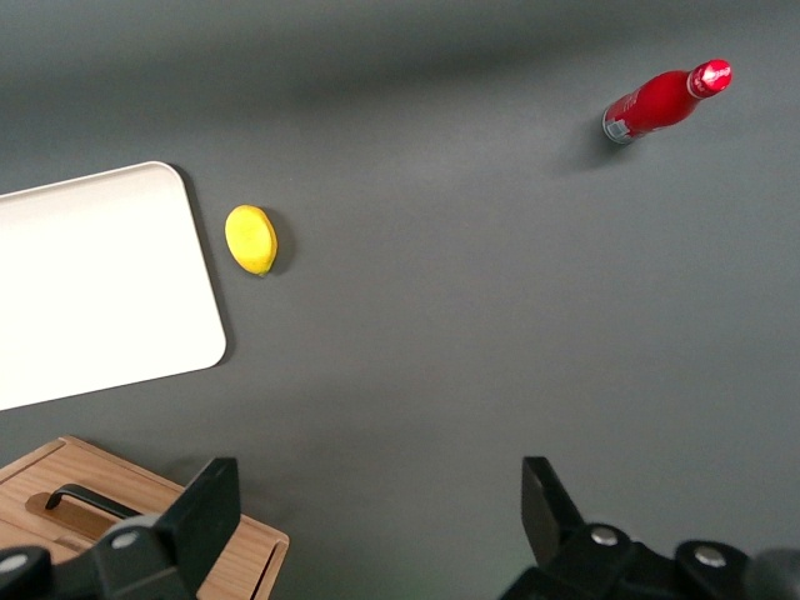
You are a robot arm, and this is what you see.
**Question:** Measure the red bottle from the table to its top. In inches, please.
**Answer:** I'd say 8.1 inches.

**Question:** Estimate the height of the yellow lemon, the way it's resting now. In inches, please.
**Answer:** I'd say 1.6 inches.

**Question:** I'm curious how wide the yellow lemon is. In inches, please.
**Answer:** 2.1 inches wide.

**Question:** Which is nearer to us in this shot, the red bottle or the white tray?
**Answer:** Pretty sure it's the red bottle.

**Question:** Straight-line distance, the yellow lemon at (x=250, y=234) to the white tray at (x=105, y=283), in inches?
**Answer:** roughly 8.5 inches

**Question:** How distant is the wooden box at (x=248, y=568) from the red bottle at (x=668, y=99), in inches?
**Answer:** Straight line: 27.0 inches.

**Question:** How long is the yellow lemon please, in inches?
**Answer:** It measures roughly 3.3 inches.

